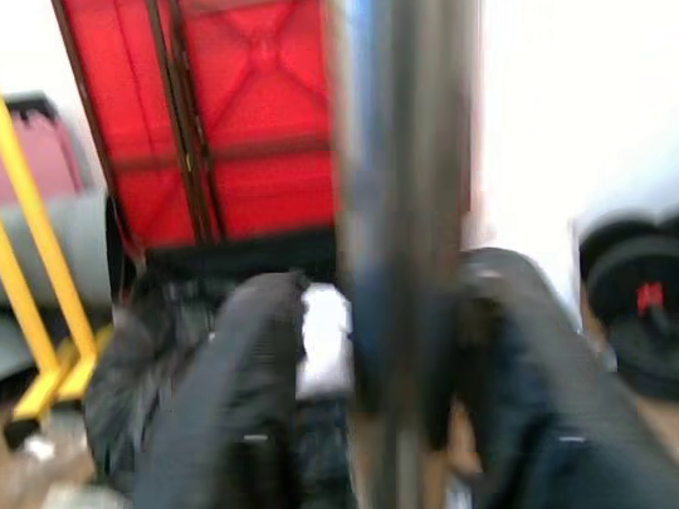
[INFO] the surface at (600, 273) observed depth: 101.4 centimeters
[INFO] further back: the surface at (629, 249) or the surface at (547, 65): the surface at (547, 65)
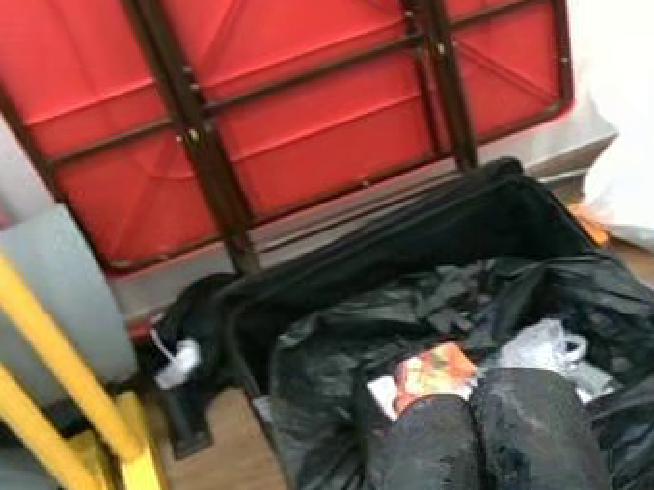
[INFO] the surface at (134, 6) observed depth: 105.3 centimeters
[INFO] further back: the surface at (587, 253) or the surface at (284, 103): the surface at (284, 103)
